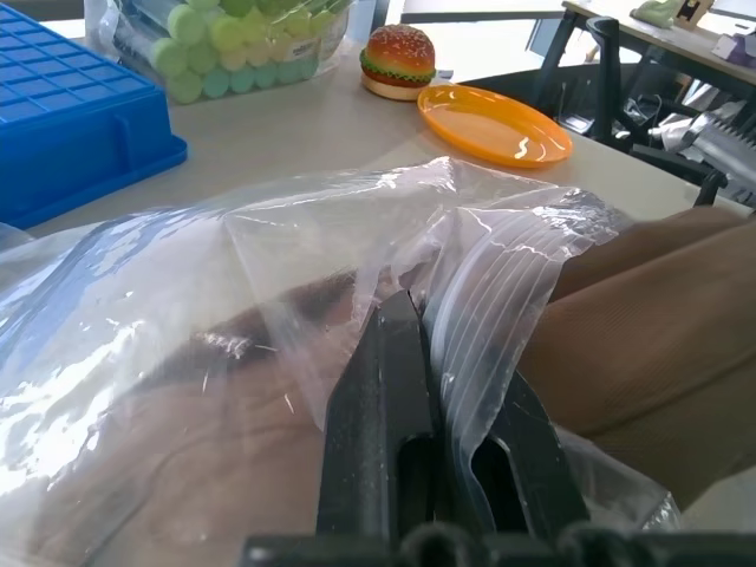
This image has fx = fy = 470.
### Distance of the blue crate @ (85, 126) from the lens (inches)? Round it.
It's 12 inches away.

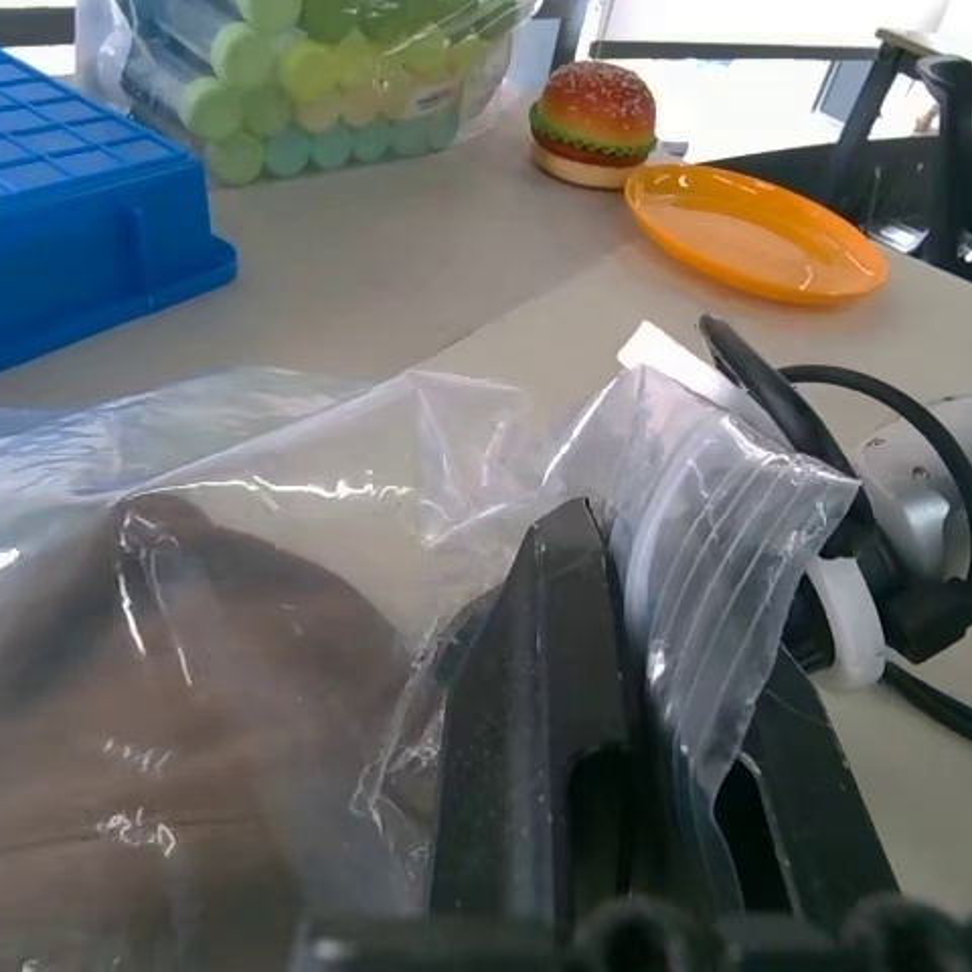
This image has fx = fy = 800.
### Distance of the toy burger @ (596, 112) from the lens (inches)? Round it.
It's 22 inches away.

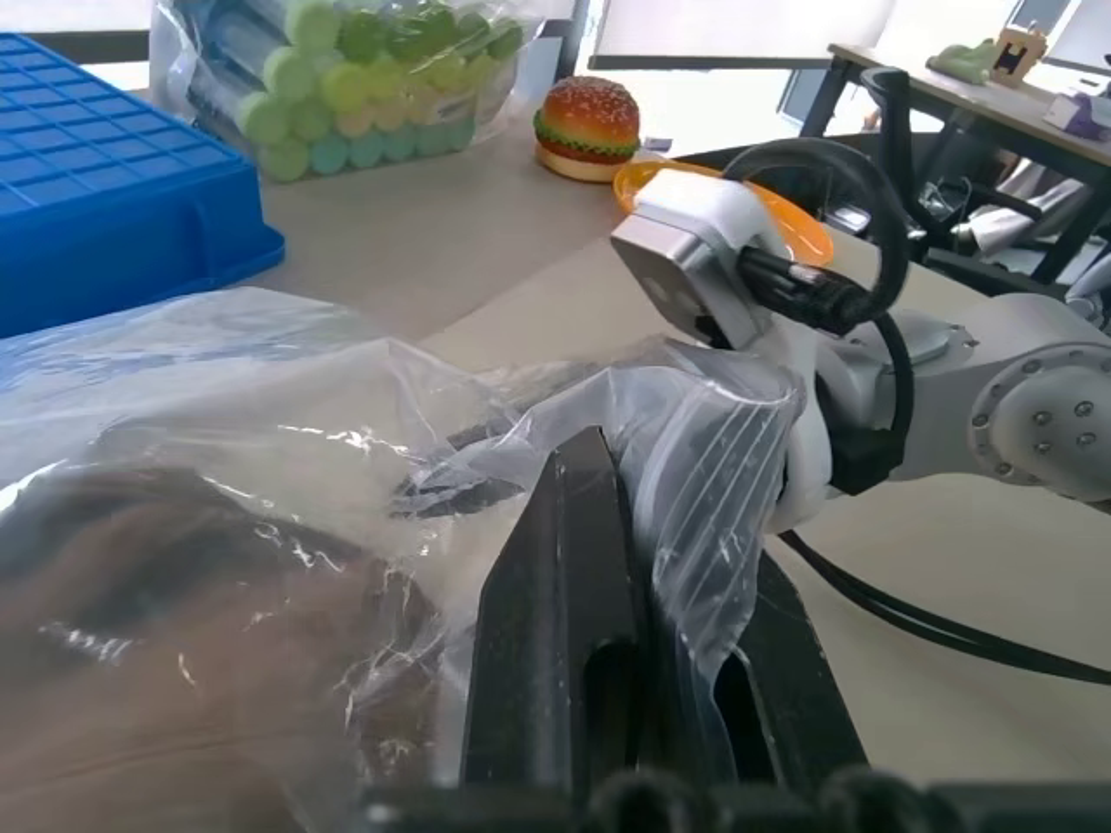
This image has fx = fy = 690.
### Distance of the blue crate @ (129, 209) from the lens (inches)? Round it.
It's 12 inches away.

